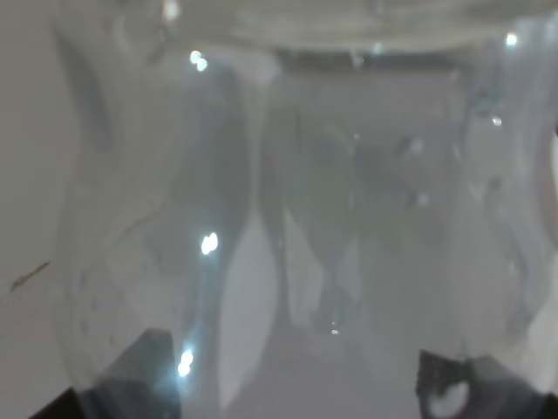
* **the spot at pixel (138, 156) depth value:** 25.5 cm
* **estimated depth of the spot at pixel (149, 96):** 26.0 cm
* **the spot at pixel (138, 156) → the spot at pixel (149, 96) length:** 3.0 cm
